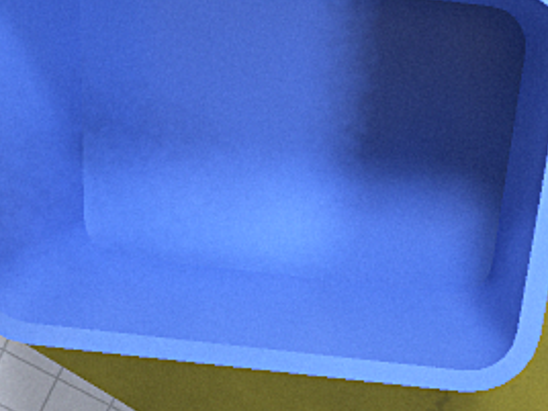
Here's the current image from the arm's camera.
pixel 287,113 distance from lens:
25.5 cm.
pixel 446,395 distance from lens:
26.8 cm.
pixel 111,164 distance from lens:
26.9 cm.
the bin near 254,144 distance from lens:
25.9 cm.
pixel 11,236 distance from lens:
22.6 cm.
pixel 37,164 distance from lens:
23.9 cm.
